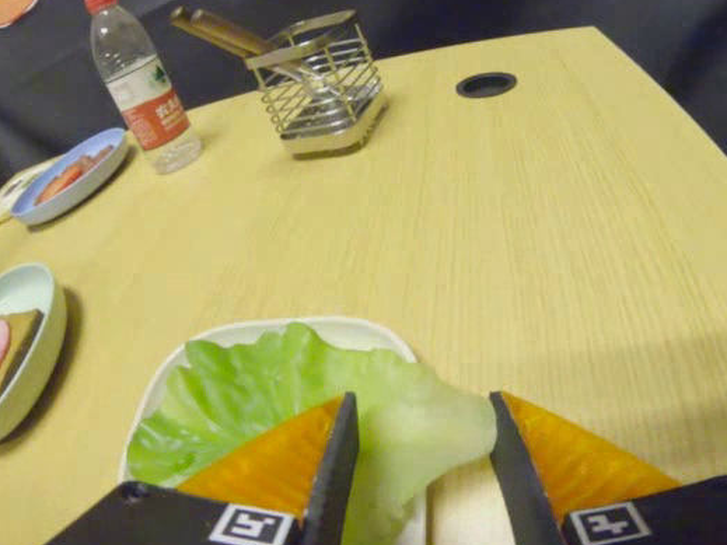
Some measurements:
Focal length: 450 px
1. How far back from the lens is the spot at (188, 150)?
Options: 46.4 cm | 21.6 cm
46.4 cm
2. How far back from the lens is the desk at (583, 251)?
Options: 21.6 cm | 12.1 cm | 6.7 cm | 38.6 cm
21.6 cm
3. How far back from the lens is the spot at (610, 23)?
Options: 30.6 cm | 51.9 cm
51.9 cm
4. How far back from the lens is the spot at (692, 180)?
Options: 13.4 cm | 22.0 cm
22.0 cm
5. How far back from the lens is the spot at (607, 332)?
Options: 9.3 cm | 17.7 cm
17.7 cm
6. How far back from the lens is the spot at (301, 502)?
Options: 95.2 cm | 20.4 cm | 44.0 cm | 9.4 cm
9.4 cm
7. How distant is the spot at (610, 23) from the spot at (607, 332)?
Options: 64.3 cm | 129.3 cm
64.3 cm
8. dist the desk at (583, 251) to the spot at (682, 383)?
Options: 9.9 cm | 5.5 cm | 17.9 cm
9.9 cm
